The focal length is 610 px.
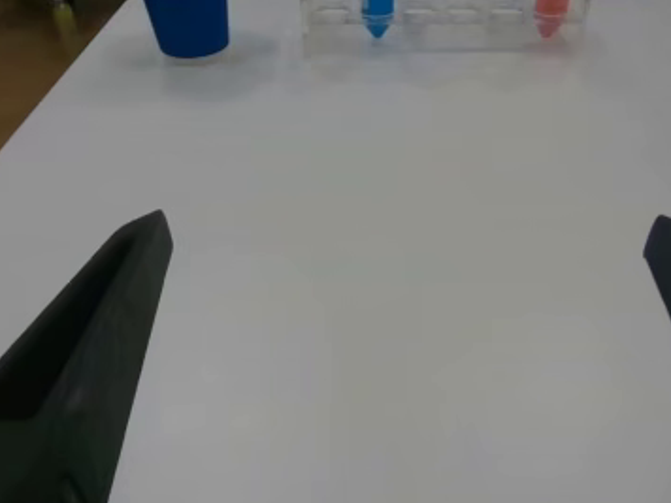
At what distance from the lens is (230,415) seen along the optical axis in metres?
0.258

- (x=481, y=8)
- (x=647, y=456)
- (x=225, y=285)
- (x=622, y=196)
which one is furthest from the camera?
(x=481, y=8)

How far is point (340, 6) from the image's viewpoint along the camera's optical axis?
589 mm

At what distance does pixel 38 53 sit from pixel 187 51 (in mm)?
2137

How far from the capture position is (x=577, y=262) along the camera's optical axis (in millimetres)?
322

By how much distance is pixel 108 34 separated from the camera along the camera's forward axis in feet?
1.851

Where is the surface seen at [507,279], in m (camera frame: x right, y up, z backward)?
(0.090, -0.015, -0.314)

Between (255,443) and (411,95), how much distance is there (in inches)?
12.08

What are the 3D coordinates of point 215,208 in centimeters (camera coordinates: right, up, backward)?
(-7.1, 2.6, -36.6)

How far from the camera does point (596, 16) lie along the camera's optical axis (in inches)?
22.70

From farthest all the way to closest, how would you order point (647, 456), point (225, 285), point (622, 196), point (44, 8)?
point (44, 8) > point (622, 196) > point (225, 285) > point (647, 456)

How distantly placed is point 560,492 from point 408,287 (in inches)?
4.84

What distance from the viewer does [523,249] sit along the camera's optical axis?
1.087 feet

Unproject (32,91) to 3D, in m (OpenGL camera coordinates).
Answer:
(-1.015, 0.539, -2.087)

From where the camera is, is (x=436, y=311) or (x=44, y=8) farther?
(x=44, y=8)

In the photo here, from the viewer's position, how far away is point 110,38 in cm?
55.7

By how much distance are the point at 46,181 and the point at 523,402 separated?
31.5 centimetres

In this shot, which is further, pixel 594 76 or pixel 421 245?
pixel 594 76

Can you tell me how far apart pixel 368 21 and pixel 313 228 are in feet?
0.801

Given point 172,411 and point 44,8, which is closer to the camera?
point 172,411

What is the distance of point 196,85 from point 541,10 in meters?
0.290

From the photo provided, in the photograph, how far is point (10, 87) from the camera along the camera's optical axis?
2.104 metres

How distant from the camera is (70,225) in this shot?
36.0cm
